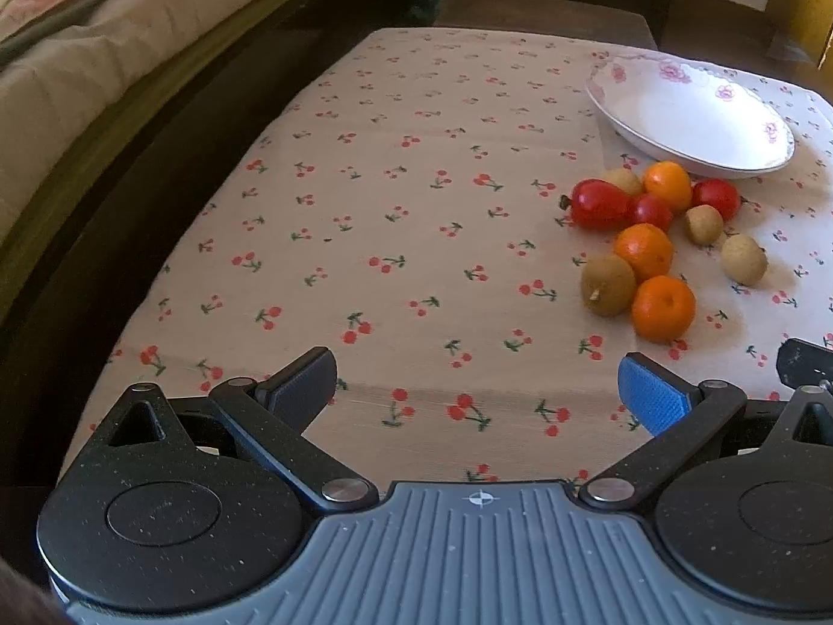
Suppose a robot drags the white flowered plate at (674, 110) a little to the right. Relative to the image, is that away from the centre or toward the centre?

away from the centre

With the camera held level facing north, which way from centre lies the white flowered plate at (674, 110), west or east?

east

